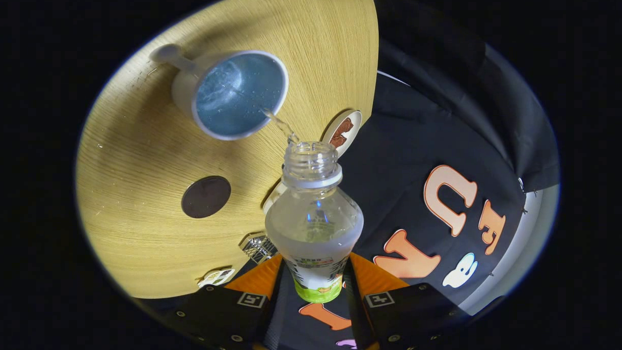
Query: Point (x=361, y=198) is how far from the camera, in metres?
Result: 0.637 m
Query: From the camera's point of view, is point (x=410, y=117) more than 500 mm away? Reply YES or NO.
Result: YES
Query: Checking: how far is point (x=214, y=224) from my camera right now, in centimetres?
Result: 33.6 cm
